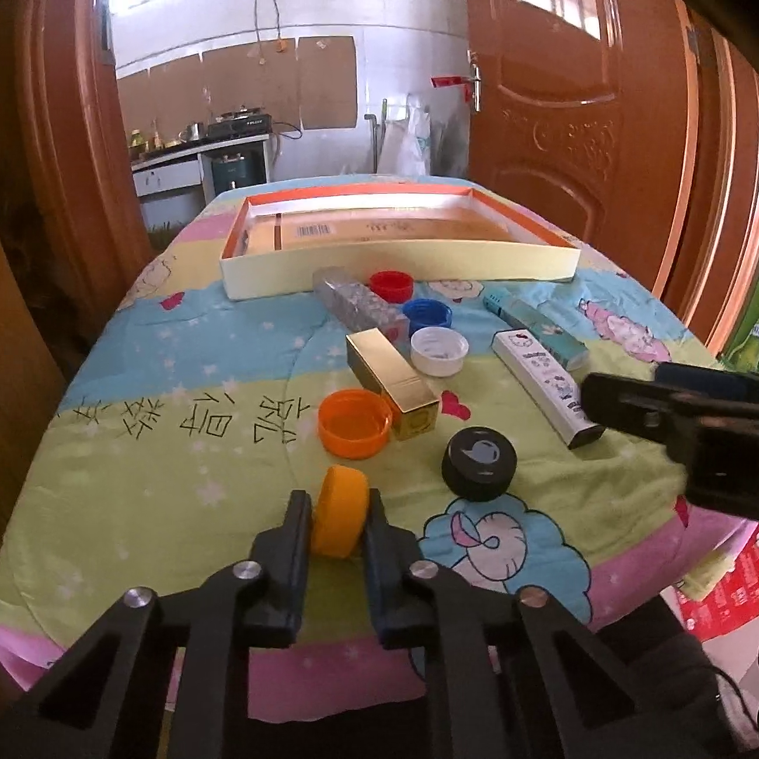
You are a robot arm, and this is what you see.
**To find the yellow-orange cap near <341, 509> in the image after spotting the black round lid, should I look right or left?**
left

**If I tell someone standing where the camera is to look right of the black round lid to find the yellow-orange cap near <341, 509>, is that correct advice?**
no

